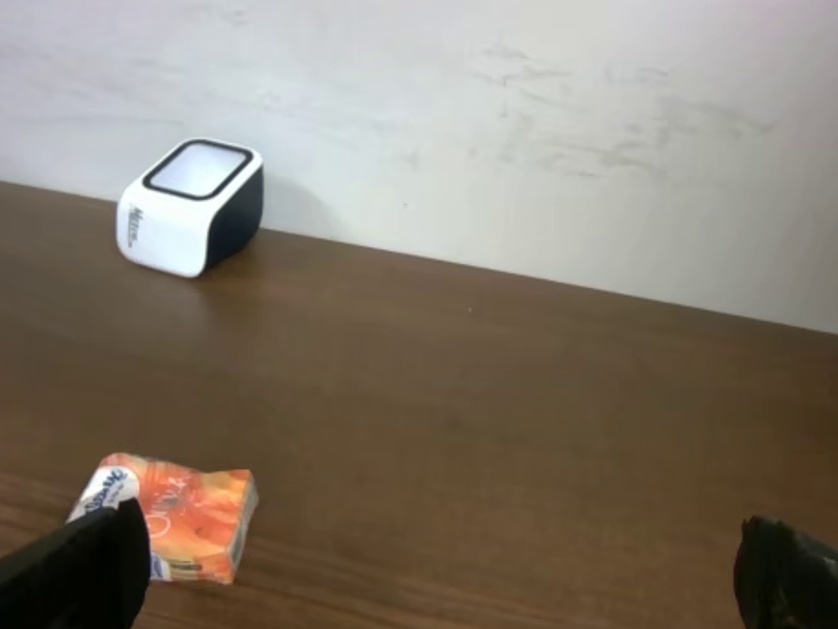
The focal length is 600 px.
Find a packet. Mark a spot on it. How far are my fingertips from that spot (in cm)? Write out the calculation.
Where the fingertips would meet: pixel (426, 546), depth: about 9.5 cm
Packet: pixel (198, 505), depth: about 27.5 cm
Forward = object depth - fingertip depth = 27.5 - 9.5 = 18.0 cm
Right of the fingertips: about -10.6 cm
Down from the fingertips: about 4.7 cm
Distance = sqrt(forward^2 + right^2 + down^2) = sqrt(18.0^2 + (-10.6)^2 + 4.7^2) = 21.4 cm
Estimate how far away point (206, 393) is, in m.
0.389
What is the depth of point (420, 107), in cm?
56.3
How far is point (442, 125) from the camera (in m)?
0.568
